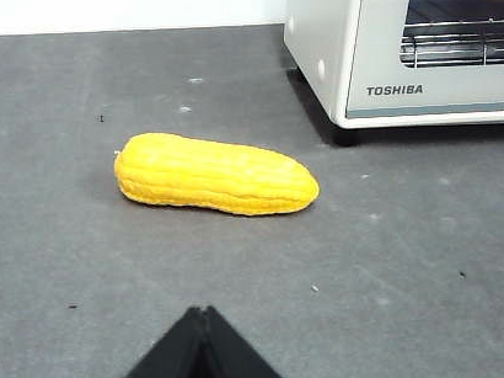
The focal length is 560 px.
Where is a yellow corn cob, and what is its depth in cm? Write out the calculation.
Pixel: (162, 169)
Opposite edges: (114, 163), (317, 187)
Size in the image = √((317 - 114)² + (187 - 163)²) = 204 px
Real size ≈ 13.4 cm
Depth = focal length × real size / size in the image = 560 × 13.4 / 204 = 36.8 cm
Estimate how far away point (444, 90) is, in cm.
40.8
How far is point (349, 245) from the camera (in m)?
0.34
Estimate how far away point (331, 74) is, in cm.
41.6
